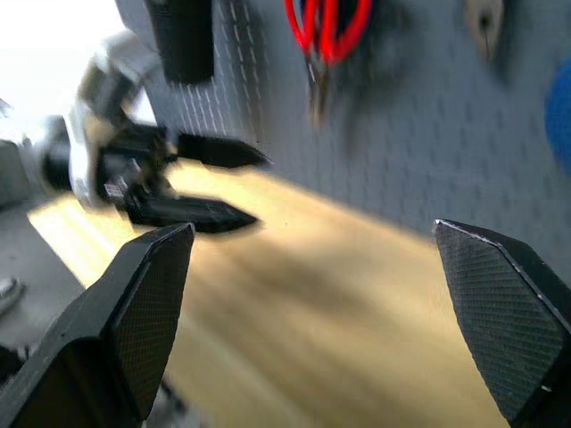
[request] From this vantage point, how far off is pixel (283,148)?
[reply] about 516 millimetres
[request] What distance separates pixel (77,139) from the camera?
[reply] about 225 millimetres
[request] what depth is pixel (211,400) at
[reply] about 291 millimetres
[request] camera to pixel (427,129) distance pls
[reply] about 343 millimetres
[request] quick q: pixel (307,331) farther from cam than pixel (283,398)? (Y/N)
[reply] Y
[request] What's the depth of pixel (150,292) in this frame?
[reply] about 72 millimetres
